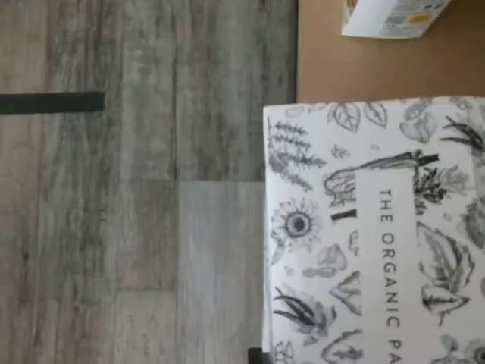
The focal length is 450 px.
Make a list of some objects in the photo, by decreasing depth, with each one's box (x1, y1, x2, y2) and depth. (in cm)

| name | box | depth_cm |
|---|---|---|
| dark green strip | [0, 92, 105, 115] | 41.7 |
| brown cardboard box | [298, 0, 485, 102] | 33.5 |
| white food package | [343, 0, 451, 39] | 30.3 |

